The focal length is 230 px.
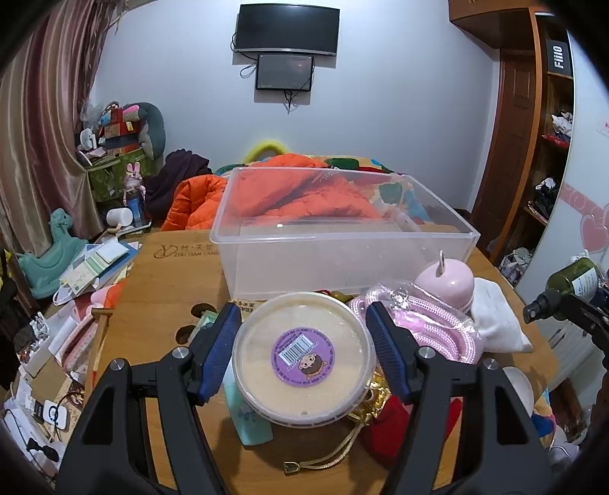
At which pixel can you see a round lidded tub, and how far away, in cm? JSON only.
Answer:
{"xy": [303, 354], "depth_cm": 10.2}

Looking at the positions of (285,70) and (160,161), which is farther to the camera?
(160,161)

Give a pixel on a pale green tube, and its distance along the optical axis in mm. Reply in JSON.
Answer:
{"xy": [248, 419], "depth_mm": 113}

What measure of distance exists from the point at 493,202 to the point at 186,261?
8.345 feet

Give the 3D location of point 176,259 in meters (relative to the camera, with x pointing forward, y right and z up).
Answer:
(0.238, -0.147, -0.015)

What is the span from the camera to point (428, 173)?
193.8cm

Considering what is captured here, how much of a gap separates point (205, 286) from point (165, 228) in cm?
30.4

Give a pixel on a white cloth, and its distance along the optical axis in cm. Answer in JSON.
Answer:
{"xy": [498, 315], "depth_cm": 15.7}

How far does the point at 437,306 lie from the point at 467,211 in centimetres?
269.7

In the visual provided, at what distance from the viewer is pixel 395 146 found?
176.6 centimetres

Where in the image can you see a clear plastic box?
(343, 236)

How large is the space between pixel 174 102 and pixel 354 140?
147.2 cm

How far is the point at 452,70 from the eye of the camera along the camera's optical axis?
1.33 metres

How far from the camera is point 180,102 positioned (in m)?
1.35

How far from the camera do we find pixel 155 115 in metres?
1.29

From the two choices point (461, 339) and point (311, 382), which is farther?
point (461, 339)

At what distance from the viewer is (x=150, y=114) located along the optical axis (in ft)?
4.14

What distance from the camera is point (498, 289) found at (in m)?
0.20

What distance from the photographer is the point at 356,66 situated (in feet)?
4.46

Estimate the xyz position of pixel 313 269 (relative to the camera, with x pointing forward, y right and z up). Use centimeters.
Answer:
(19.0, 0.7, -1.9)

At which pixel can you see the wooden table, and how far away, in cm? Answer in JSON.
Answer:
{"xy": [159, 289], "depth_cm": 20.2}
